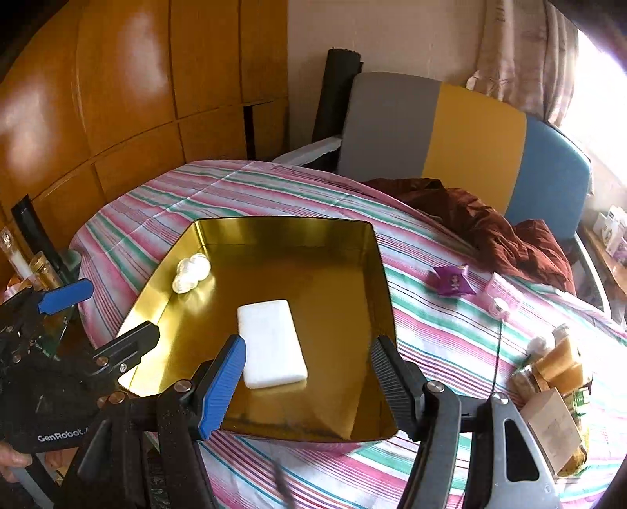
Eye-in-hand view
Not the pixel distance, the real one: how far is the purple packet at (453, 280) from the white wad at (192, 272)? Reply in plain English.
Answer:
The purple packet at (453, 280) and the white wad at (192, 272) sit about 0.350 m from each other.
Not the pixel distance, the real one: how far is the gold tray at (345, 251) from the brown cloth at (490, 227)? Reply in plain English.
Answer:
The gold tray at (345, 251) and the brown cloth at (490, 227) sit about 0.267 m from each other.
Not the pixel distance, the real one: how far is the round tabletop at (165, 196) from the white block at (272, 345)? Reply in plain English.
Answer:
The round tabletop at (165, 196) and the white block at (272, 345) sit about 0.549 m from each other.
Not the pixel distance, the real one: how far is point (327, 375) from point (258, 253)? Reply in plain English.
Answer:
Point (327, 375) and point (258, 253) sit about 0.211 m from each other.
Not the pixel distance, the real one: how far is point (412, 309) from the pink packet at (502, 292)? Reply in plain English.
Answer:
Point (412, 309) and the pink packet at (502, 292) sit about 0.152 m from each other.
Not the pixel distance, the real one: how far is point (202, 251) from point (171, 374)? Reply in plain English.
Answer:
Point (202, 251) and point (171, 374) sit about 0.208 m from each other.
